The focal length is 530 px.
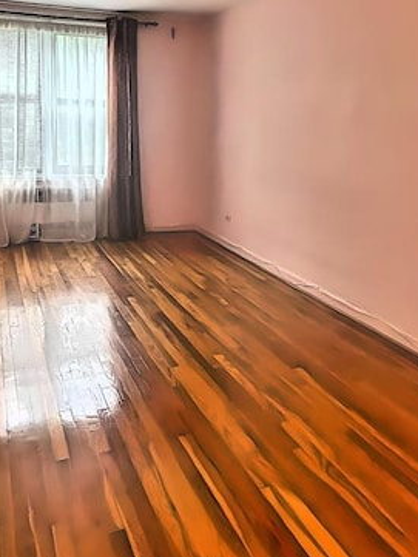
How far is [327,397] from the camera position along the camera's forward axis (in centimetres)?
265

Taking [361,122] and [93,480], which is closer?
[93,480]

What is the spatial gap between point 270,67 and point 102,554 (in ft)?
12.2

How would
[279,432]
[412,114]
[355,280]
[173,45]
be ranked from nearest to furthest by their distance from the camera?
[279,432], [412,114], [355,280], [173,45]

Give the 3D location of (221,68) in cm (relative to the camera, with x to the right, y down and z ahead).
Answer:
(12, -215, 514)

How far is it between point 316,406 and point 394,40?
207 cm

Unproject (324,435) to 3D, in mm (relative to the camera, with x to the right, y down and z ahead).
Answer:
(474, 624, 2351)

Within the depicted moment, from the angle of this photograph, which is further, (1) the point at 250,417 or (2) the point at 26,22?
(2) the point at 26,22

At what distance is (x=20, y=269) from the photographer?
14.8 ft

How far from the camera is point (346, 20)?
3.31 metres

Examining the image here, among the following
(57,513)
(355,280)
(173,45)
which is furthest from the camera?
(173,45)

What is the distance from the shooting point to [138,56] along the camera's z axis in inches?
203

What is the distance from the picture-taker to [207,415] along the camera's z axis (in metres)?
2.46

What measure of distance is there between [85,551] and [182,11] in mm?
4750

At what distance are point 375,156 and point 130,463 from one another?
2261 mm

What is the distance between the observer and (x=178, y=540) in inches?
70.6

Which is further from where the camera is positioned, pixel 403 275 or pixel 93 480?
pixel 403 275

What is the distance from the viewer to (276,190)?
4.43 metres

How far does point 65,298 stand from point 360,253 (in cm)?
206

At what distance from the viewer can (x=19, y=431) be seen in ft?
7.63

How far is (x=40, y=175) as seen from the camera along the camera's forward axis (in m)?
5.12

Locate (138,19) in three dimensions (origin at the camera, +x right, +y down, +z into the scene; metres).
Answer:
(-0.72, -2.64, 5.04)

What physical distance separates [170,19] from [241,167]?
1792mm
